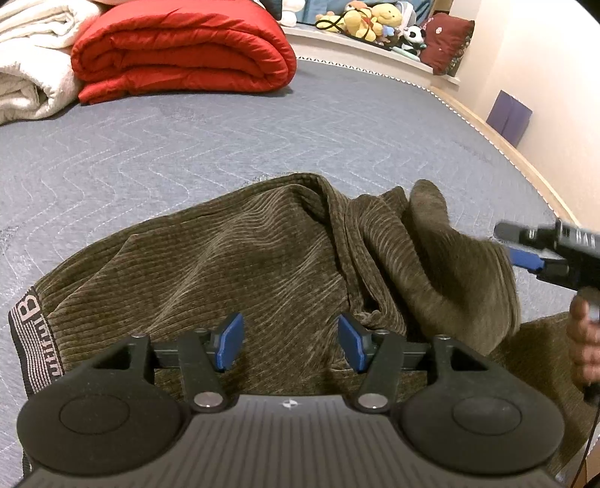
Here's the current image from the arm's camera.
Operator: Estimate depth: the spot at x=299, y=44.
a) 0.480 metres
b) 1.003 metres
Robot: b)
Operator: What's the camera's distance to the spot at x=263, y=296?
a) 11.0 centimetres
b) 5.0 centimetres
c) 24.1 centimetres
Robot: c)
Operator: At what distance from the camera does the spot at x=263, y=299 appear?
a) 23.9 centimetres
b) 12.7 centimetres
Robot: a)
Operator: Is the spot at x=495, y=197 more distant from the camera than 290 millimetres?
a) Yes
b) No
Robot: a)
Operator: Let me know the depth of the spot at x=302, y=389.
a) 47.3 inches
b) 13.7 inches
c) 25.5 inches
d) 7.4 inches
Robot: d)
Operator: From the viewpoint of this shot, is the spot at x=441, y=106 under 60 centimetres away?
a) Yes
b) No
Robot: b)
